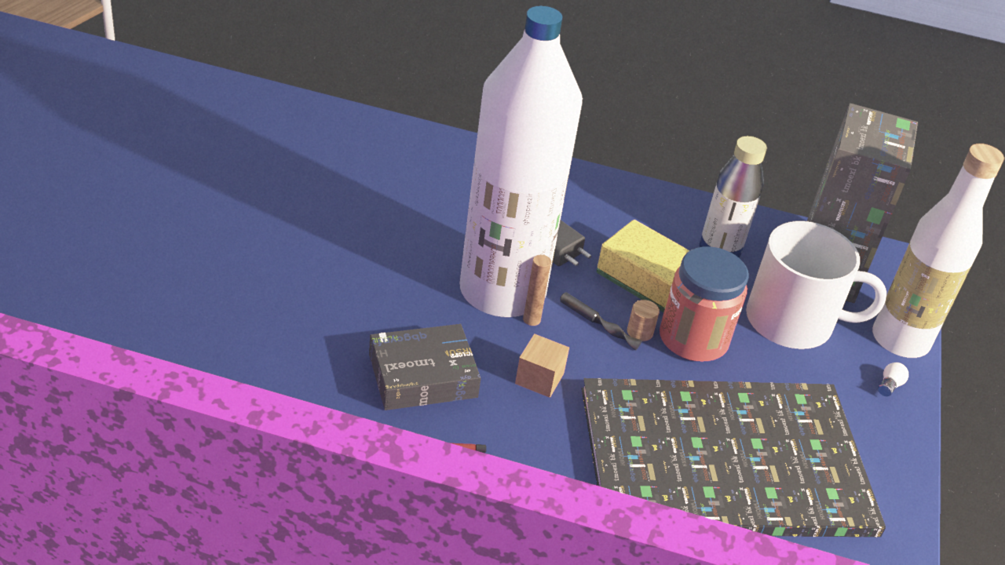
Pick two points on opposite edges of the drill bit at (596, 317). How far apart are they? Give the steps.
True size ≈ 9.4 cm
Opposite edges: (561, 295), (639, 346)
Apparent size = √((639 − 561)² + (346 − 295)²) = 93 px
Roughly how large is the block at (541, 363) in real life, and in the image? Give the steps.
True size ≈ 4.9 cm
Opposite edges: (531, 390), (551, 340)
Apparent size = √((551 − 531)² + (390 − 340)²) = 54 px
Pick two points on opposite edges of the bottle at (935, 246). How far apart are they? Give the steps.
True size ≈ 5.9 cm
Opposite edges: (912, 235), (971, 263)
Apparent size = √((971 − 912)² + (263 − 235)²) = 65 px
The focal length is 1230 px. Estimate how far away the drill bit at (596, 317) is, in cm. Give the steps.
Distance = focal length × true size / apparent size = 1230 × 9.4 / 93 = 124.3 cm
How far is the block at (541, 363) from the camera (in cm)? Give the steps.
Distance = focal length × true size / apparent size = 1230 × 4.9 / 54 = 111.6 cm
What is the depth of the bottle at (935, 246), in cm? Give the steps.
Distance = focal length × true size / apparent size = 1230 × 5.9 / 65 = 111.6 cm
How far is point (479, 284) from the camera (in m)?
1.192
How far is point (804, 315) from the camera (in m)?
1.193
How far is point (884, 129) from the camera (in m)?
1.211
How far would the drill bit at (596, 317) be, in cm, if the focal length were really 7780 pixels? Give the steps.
Distance = focal length × true size / apparent size = 7780 × 9.4 / 93 = 786.4 cm
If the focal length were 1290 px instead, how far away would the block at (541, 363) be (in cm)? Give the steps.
Distance = focal length × true size / apparent size = 1290 × 4.9 / 54 = 117.1 cm
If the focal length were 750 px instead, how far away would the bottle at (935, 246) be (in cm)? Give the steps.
Distance = focal length × true size / apparent size = 750 × 5.9 / 65 = 68.1 cm
